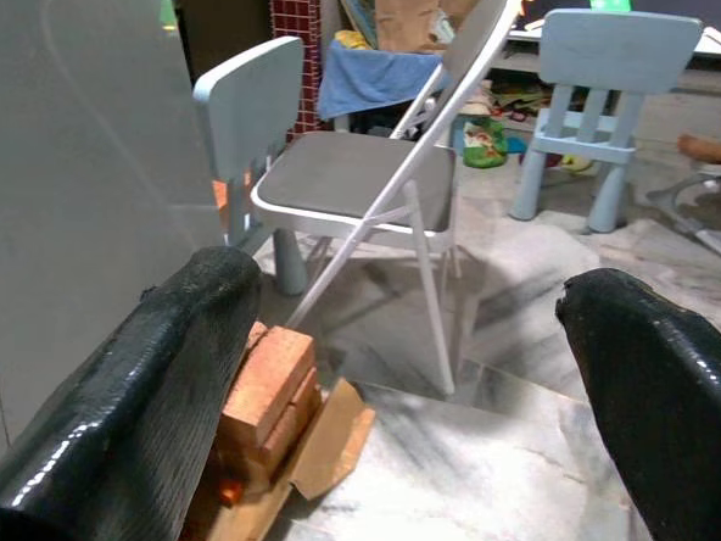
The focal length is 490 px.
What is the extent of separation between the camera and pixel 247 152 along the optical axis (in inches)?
34.00

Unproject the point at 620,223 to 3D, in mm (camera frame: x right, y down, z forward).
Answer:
(806, -146, 1515)

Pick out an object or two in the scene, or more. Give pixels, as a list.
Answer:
- folding chair (379,180)

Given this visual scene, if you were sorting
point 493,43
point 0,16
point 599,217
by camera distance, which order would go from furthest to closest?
1. point 599,217
2. point 493,43
3. point 0,16

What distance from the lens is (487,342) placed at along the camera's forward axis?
3.682ft

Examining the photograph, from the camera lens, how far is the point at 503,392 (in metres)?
1.01

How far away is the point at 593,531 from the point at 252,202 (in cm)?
78.6

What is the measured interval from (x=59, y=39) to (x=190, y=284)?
1.408 feet

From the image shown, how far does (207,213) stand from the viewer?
0.66 metres

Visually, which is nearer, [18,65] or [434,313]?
[18,65]

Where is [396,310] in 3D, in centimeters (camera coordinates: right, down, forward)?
(8.7, 9.5, 120.1)

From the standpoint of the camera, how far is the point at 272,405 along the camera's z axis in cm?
77.8

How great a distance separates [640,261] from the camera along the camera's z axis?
136.6 centimetres

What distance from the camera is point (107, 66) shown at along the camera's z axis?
0.45 metres

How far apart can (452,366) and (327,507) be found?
395 mm

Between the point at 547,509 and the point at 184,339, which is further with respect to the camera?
the point at 547,509

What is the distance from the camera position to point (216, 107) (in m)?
0.73

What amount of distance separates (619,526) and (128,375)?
965 mm
